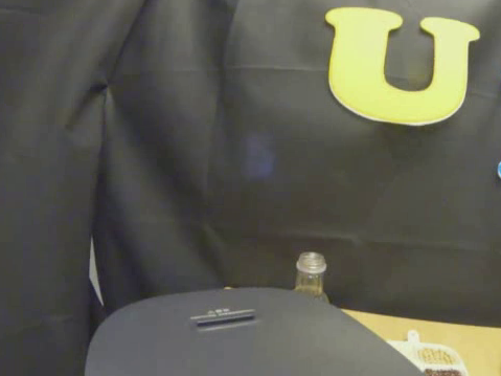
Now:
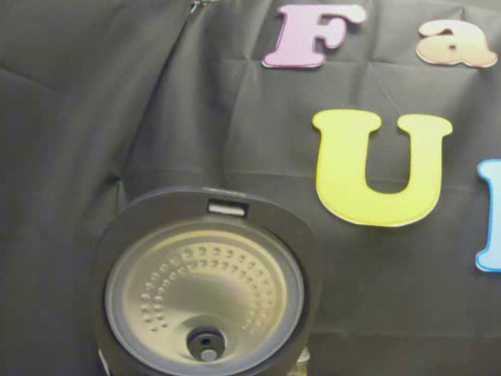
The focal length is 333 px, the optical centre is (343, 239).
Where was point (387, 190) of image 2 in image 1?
[408, 87]
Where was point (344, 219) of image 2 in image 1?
[359, 114]
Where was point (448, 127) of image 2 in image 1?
[475, 33]
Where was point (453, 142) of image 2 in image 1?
[479, 49]
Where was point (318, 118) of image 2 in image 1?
[332, 15]
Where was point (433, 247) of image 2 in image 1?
[453, 153]
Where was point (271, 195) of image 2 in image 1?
[277, 89]
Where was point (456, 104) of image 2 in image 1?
[483, 14]
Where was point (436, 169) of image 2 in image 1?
[462, 70]
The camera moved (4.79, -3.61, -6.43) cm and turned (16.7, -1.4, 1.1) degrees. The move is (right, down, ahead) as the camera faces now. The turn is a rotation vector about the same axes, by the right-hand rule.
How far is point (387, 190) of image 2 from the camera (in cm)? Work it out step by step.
In image 1: (408, 87)
Lens distortion: too large to triangulate
Depth by eye ≈ 85.1 cm
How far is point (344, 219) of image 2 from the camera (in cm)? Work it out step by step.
In image 1: (359, 114)
Lens distortion: too large to triangulate
Depth by eye ≈ 82.3 cm
